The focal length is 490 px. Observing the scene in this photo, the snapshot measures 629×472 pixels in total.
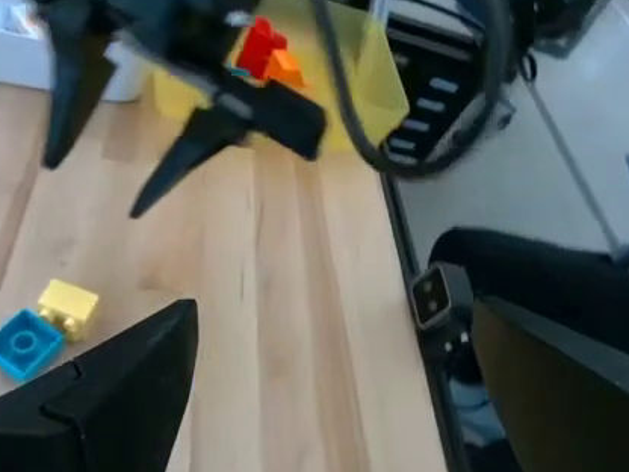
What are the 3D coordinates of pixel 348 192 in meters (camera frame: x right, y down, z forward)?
(0.034, -0.043, 0.494)

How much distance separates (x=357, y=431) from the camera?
35.3 centimetres

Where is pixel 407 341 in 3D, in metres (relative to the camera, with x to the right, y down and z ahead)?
(0.078, 0.088, 0.415)

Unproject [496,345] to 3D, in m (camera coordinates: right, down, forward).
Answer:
(0.036, 0.022, 0.098)

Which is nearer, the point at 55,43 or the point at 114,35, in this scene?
the point at 55,43

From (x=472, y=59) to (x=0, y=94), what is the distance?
619mm

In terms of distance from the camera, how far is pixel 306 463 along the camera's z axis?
0.327 meters

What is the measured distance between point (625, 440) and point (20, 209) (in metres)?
0.393

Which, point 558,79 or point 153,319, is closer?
point 153,319

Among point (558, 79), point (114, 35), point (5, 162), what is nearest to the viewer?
point (114, 35)

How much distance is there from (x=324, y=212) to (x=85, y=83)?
10.11 inches

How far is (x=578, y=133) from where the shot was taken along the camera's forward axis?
2612 mm

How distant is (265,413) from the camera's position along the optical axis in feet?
1.103

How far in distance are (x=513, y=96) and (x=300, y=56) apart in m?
2.405

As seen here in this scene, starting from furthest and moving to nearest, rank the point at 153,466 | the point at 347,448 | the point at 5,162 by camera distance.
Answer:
the point at 5,162 → the point at 347,448 → the point at 153,466

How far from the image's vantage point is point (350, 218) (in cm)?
47.5

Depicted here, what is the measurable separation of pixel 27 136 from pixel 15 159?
0.089ft

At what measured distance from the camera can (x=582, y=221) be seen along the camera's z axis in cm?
220.5

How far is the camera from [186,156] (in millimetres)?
255

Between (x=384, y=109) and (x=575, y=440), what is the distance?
0.438 metres

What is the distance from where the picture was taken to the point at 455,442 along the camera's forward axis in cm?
37.6

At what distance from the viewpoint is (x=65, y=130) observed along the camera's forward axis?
0.256 meters

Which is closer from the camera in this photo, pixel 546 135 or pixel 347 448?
pixel 347 448
